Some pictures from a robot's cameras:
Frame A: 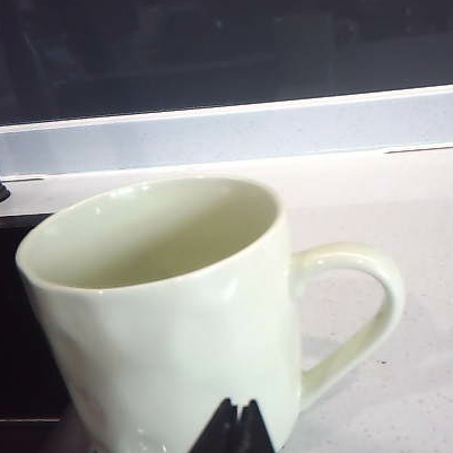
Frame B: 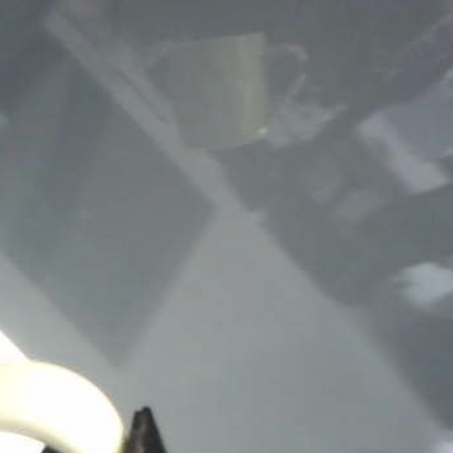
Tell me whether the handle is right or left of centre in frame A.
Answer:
Right.
